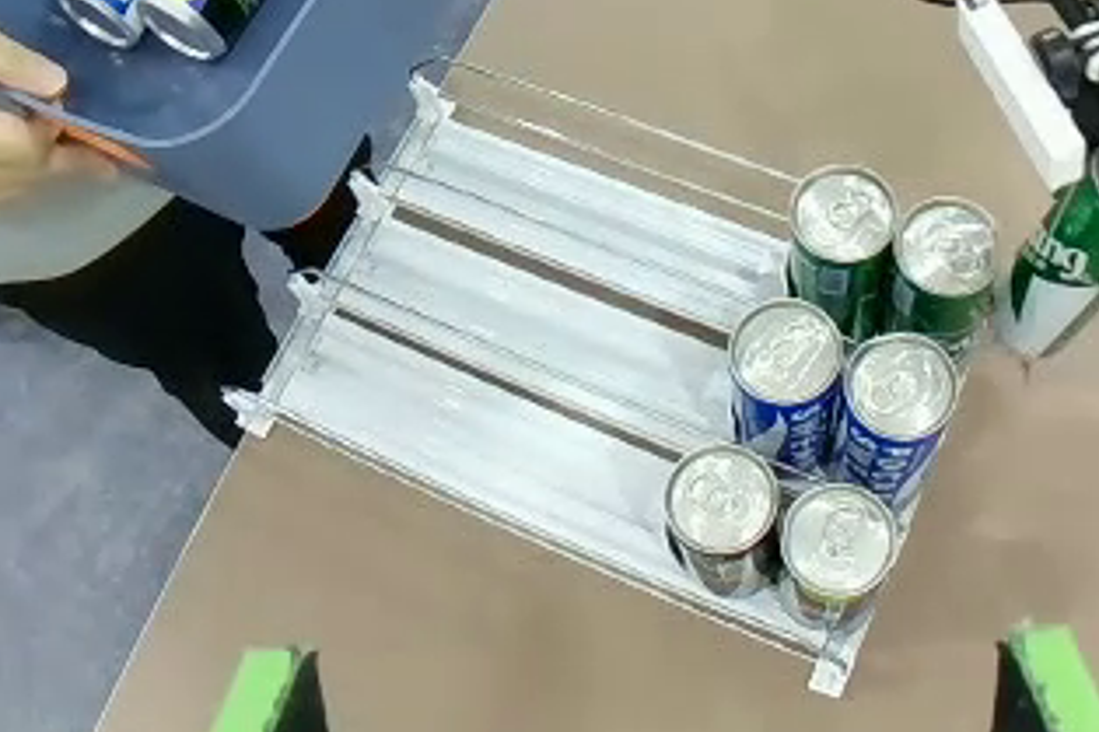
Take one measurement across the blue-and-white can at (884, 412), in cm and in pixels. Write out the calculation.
True span: about 4.5 cm
Edge pixels: (846, 396), (939, 436)
Span in the image = sqrt((939 - 846)^2 + (436 - 396)^2) = 101 px
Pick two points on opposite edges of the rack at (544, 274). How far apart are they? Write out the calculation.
True span: about 26.0 cm
Edge pixels: (538, 541), (716, 152)
Span in the image = sqrt((716 - 538)^2 + (541 - 152)^2) = 428 px
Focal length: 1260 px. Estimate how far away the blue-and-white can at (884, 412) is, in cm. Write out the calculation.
Distance = focal length * true span / span in the image = 1260 * 4.5 / 101 = 56.1 cm
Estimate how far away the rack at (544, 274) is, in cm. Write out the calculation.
Distance = focal length * true span / span in the image = 1260 * 26.0 / 428 = 76.5 cm
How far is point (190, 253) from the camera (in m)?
0.902
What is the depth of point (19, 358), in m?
1.748
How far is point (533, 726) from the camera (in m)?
0.640
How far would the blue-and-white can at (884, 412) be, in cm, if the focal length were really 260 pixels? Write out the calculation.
Distance = focal length * true span / span in the image = 260 * 4.5 / 101 = 11.6 cm
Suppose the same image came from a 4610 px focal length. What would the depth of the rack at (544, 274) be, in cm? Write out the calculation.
Distance = focal length * true span / span in the image = 4610 * 26.0 / 428 = 280.0 cm
